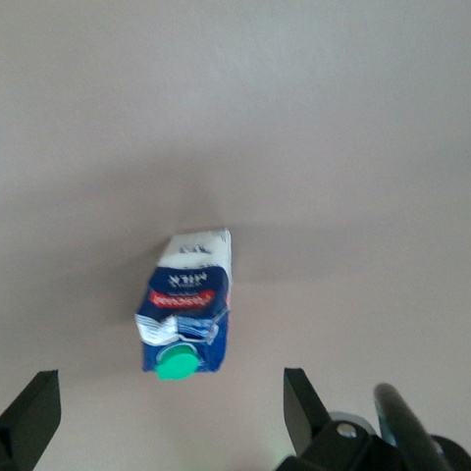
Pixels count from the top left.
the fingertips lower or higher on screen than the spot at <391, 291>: lower
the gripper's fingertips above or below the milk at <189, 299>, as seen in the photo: below
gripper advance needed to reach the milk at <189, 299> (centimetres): 16
